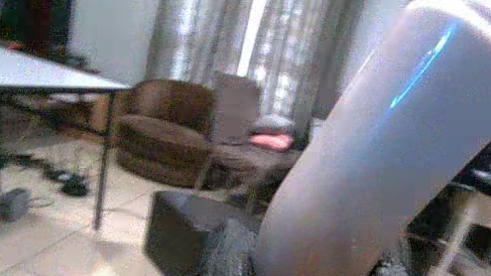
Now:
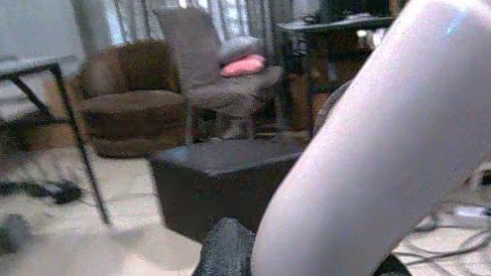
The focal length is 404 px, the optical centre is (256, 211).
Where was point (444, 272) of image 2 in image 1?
out of view
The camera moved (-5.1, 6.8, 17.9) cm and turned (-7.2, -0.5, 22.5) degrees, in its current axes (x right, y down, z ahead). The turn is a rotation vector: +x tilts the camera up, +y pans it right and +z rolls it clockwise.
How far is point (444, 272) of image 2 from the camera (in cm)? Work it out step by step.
In image 1: out of view, so can't triangulate
Depth: about 107.5 cm
